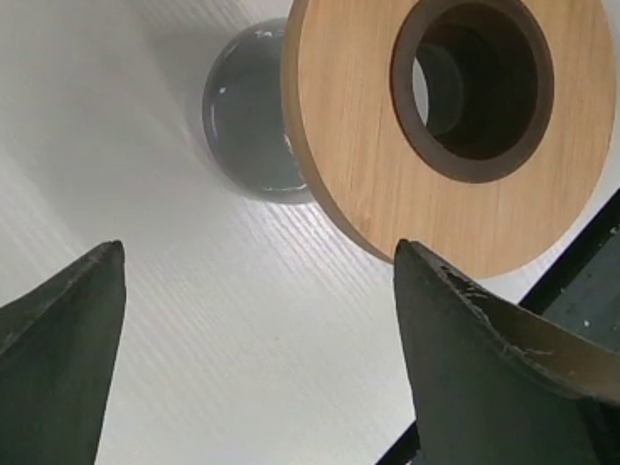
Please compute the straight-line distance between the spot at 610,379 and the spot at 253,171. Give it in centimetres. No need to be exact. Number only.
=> 26
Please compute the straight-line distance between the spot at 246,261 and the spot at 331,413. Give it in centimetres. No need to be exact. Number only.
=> 10
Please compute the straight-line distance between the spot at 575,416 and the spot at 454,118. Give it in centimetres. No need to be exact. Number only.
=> 18
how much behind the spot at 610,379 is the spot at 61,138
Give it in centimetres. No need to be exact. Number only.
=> 20
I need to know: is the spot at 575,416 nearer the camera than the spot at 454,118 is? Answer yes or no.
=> Yes
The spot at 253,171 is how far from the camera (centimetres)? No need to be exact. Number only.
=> 32
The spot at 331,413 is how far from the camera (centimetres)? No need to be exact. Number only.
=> 35
